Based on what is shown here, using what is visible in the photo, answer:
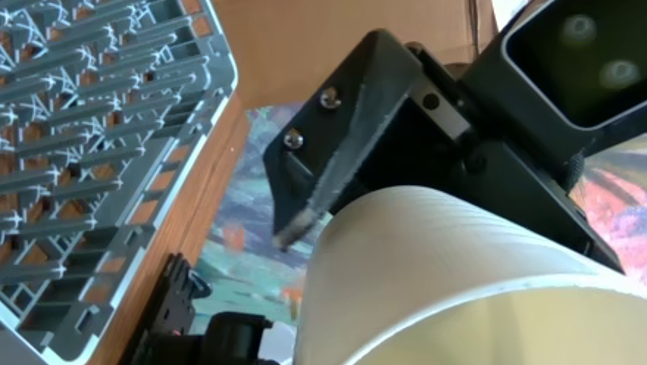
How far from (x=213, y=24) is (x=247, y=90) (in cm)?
25.2

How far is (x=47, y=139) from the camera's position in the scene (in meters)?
0.413

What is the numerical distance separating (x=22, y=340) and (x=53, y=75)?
0.275m

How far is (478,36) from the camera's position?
774 millimetres

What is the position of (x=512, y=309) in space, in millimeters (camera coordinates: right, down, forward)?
(47, 32, 121)

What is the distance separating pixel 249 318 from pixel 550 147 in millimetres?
388

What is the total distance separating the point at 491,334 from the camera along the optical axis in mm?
124

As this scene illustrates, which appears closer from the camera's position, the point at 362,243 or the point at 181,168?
the point at 362,243

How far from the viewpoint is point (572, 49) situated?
154mm

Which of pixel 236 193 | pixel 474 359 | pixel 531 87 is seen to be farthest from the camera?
pixel 236 193

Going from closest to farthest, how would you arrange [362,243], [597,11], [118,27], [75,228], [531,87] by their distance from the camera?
[362,243] → [597,11] → [531,87] → [75,228] → [118,27]

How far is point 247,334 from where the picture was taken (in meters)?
0.477

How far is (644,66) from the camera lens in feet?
0.481

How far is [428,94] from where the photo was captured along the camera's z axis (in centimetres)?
17.8

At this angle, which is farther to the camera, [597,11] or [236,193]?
[236,193]

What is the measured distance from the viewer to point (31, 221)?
428 mm

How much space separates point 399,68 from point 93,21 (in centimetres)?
46.3

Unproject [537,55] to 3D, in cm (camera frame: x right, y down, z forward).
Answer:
(6.9, -4.1, 16.1)

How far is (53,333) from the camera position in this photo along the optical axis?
0.358 metres

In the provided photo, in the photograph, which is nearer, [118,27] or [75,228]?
[75,228]

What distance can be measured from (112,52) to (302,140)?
489 mm

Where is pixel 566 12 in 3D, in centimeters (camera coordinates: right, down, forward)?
(7.2, -5.0, 14.9)

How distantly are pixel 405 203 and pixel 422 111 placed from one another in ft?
0.225
